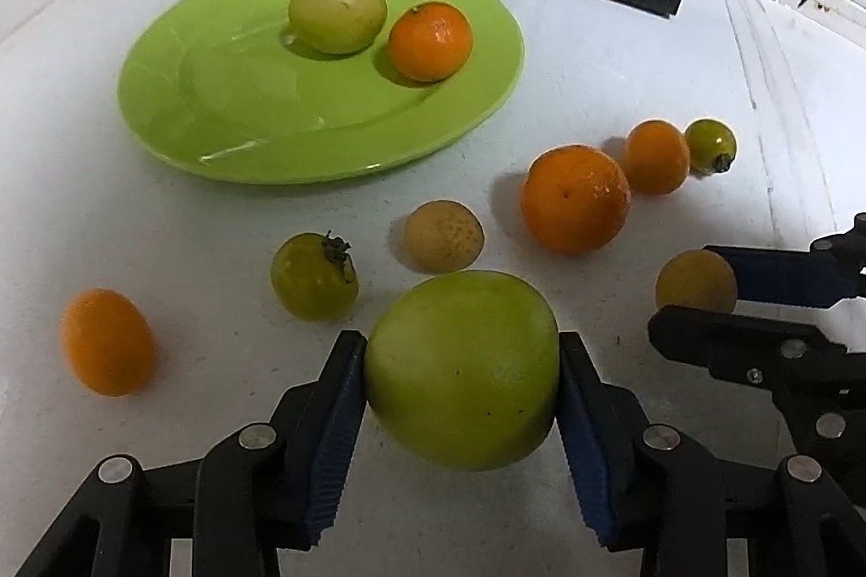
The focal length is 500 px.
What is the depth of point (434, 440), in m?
0.099
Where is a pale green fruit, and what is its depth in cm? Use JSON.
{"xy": [337, 7], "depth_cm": 22.6}
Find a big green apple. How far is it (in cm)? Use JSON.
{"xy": [464, 368], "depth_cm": 9.7}
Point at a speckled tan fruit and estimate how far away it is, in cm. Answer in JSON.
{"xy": [443, 236], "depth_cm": 16.8}
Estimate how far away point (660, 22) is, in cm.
33.9
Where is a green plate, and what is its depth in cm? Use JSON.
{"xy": [219, 104], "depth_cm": 22.1}
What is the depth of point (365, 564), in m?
0.115
